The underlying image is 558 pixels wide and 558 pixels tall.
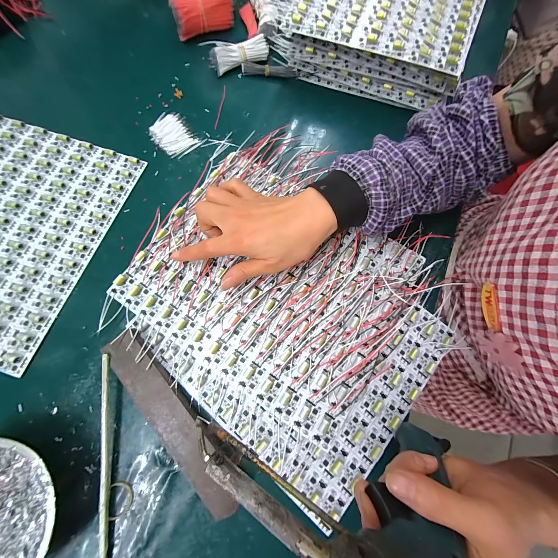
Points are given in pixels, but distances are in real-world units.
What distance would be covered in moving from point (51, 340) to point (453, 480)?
404 millimetres

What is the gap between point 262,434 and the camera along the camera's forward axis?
0.808 feet

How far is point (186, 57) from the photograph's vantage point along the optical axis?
395mm

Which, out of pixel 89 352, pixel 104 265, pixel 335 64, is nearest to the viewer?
pixel 89 352

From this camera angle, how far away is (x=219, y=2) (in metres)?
0.380

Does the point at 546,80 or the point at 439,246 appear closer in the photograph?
the point at 546,80

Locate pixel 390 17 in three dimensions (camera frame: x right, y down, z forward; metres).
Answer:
(0.150, -0.351, 0.326)

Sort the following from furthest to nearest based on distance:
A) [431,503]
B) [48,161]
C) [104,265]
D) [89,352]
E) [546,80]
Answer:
[48,161]
[104,265]
[89,352]
[546,80]
[431,503]

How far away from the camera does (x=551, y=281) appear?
0.530 ft

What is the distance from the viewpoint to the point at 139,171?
0.329 metres

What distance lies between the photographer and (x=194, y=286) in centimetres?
27.8

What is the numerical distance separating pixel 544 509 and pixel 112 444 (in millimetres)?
360

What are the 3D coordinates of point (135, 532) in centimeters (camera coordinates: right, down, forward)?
(-13.0, 23.0, 22.0)

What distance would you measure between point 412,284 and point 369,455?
0.608 feet

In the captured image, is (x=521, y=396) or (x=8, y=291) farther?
(x=8, y=291)

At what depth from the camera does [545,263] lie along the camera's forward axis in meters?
0.165

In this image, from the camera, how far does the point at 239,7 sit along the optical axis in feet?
1.422

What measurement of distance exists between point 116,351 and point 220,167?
10.01 inches

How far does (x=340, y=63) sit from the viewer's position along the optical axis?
0.359 metres

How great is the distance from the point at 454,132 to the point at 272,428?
14.03 inches

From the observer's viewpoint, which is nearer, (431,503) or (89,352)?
(431,503)

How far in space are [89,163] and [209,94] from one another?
0.665 ft

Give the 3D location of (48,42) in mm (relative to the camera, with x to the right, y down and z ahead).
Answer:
(-373, -382, 393)
